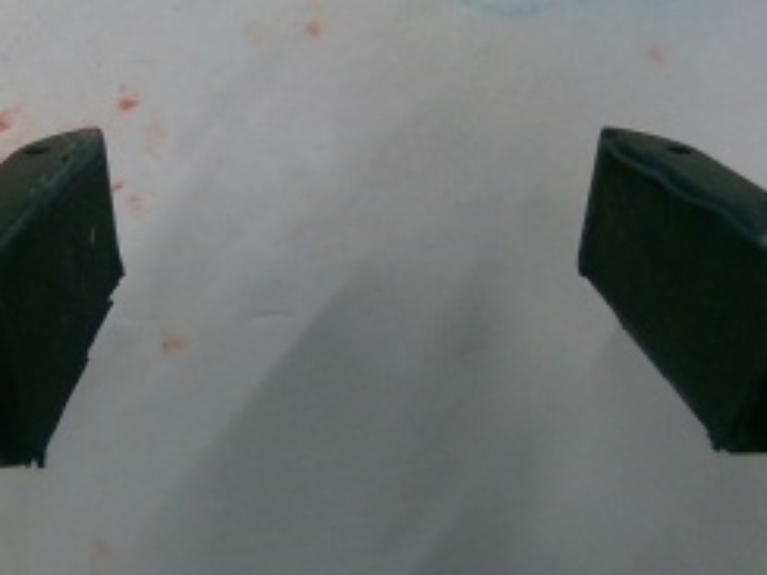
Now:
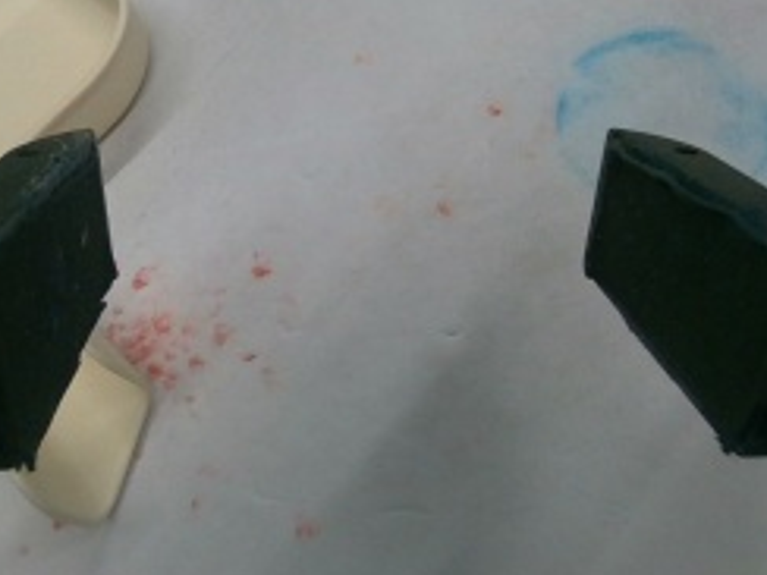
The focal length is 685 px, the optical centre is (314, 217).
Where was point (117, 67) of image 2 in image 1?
out of view
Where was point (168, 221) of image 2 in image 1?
[31, 62]
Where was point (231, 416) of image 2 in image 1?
hidden
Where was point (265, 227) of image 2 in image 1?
[132, 60]
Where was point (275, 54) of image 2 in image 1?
out of view
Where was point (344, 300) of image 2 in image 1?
[212, 124]
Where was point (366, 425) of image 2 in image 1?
[233, 240]
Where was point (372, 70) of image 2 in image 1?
out of view
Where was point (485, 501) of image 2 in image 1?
[349, 299]
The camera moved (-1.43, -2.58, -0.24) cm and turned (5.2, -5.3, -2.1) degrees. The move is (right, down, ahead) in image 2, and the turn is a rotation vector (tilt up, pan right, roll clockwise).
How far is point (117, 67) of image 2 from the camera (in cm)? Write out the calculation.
In image 1: out of view, so can't triangulate
Depth ≈ 19.0 cm
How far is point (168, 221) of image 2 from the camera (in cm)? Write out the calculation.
In image 1: (31, 62)
Lens distortion: small
Corrected for the turn = (31, 62) rotated by (-5.2, 5.3, 2.1) degrees = (111, 122)
Disparity in y = 122 − 221 = -99 px
Pixels from centre = 122 − 217 = -95 px
Depth = (focal length × move down − pixels from centre × move ahead) ÷ disparity = (685 × (-2.58) − (-95) × (-0.24)) ÷ (-99) = (-1767.3 − 22.8) ÷ (-99) = -1790.1 ÷ (-99) = 18.1 cm
